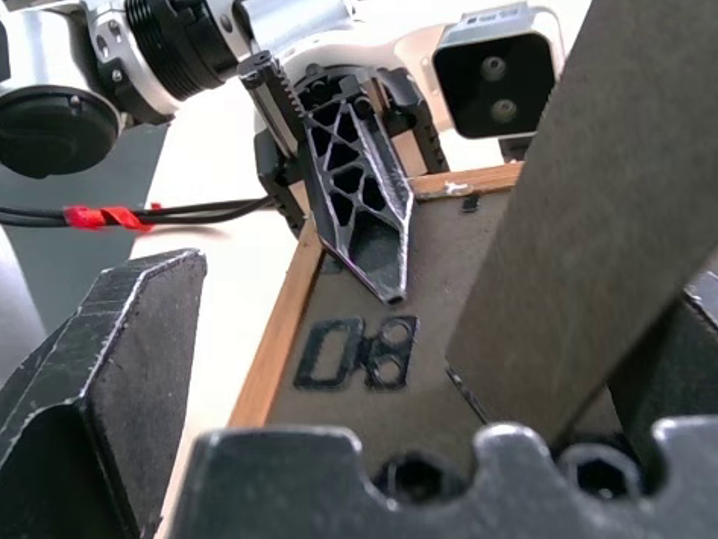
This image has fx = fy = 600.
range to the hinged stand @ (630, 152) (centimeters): 7.3
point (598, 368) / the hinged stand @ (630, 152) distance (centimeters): 2.8
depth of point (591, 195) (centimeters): 7.8
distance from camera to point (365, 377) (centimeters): 13.2
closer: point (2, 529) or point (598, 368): point (2, 529)
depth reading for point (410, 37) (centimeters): 20.6
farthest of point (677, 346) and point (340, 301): point (340, 301)
